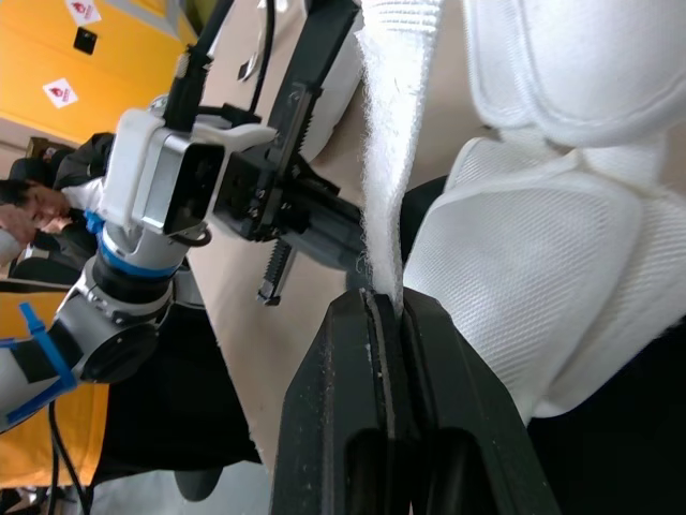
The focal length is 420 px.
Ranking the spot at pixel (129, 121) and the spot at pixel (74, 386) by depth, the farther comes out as the spot at pixel (74, 386).
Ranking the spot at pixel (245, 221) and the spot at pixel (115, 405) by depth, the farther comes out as the spot at pixel (115, 405).
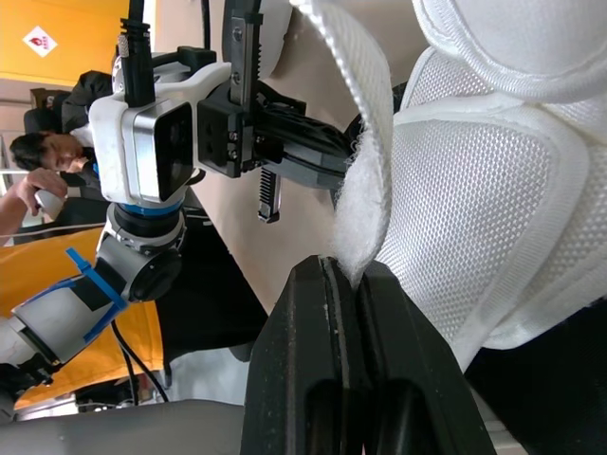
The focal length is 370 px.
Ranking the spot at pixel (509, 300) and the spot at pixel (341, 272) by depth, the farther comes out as the spot at pixel (509, 300).
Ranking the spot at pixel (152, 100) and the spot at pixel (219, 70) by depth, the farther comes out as the spot at pixel (219, 70).
